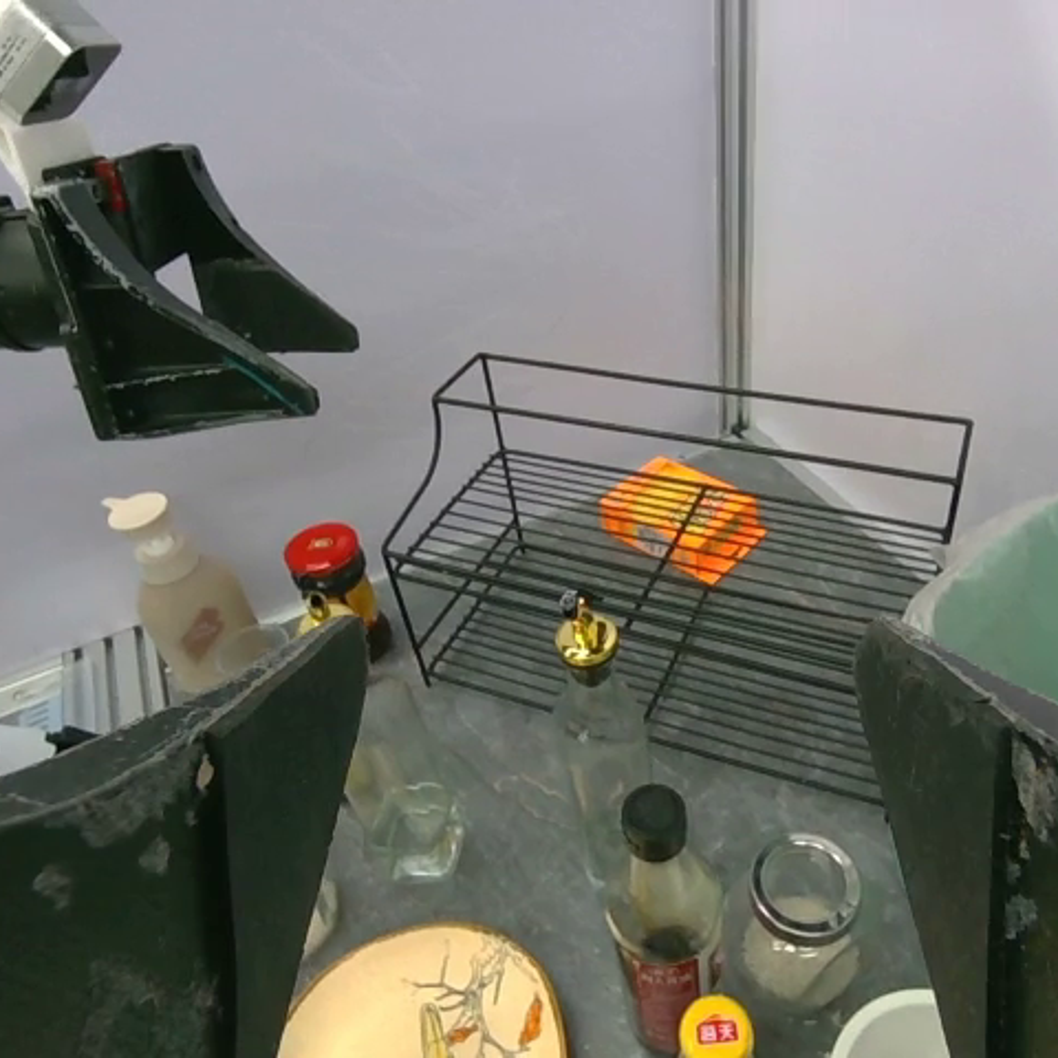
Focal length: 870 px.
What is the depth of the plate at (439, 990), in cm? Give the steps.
Actual span ~ 16.8 cm
Edges: (307, 990), (552, 990)
Span in the image = 552 - 307 = 245 px
Distance = focal length * actual span / span in the image = 870 * 16.8 / 245 = 59.7 cm
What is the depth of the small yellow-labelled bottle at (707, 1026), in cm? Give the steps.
Actual span ~ 3.2 cm
Edges: (679, 1026), (750, 1026)
Span in the image = 750 - 679 = 71 px
Distance = focal length * actual span / span in the image = 870 * 3.2 / 71 = 39.2 cm
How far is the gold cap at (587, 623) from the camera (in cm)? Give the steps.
Actual span ~ 3.9 cm
Edges: (587, 596), (587, 666)
Span in the image = 666 - 596 = 70 px
Distance = focal length * actual span / span in the image = 870 * 3.9 / 70 = 48.5 cm
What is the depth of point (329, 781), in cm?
13.1
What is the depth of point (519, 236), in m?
0.872
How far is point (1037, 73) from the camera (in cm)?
59.8
